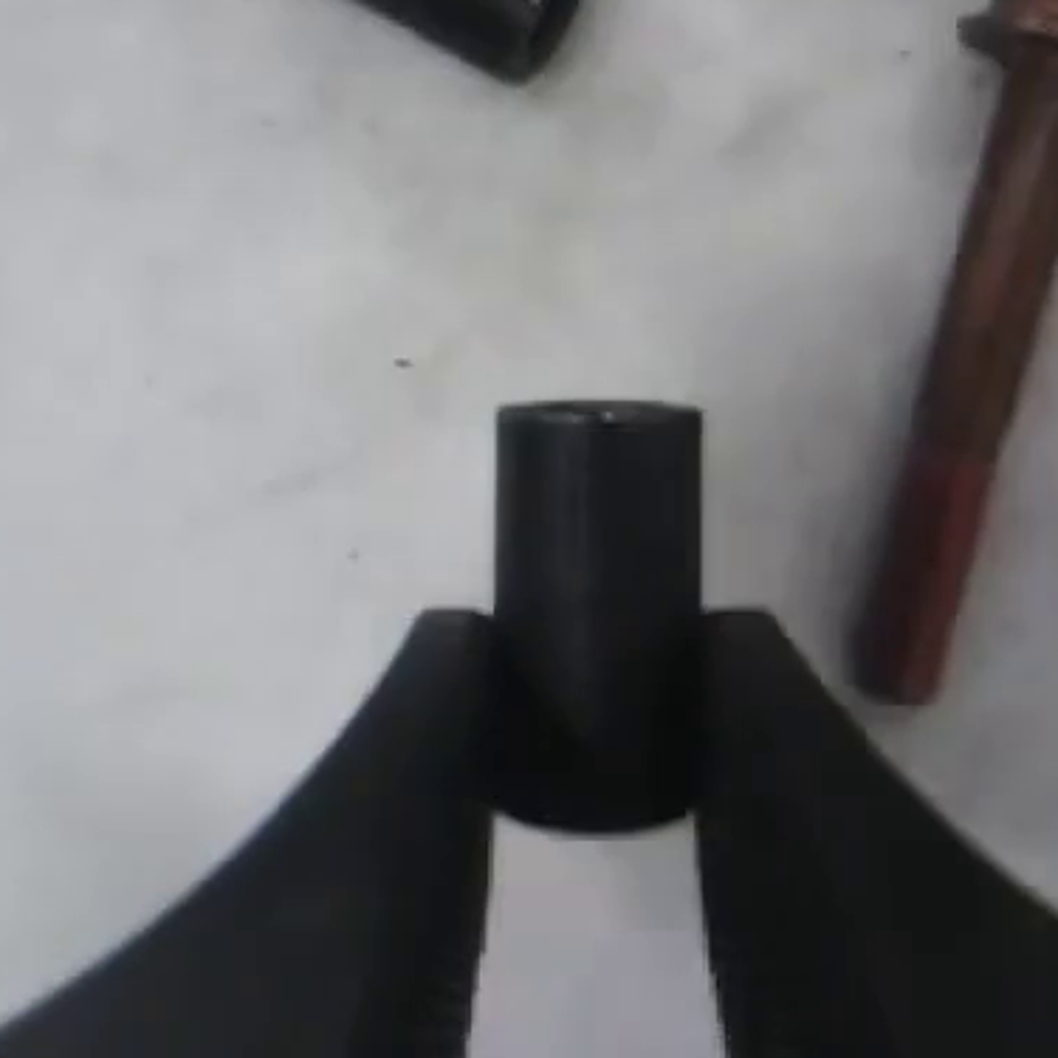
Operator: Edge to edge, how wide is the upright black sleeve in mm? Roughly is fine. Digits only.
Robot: 17
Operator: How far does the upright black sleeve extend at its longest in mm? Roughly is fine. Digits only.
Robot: 34
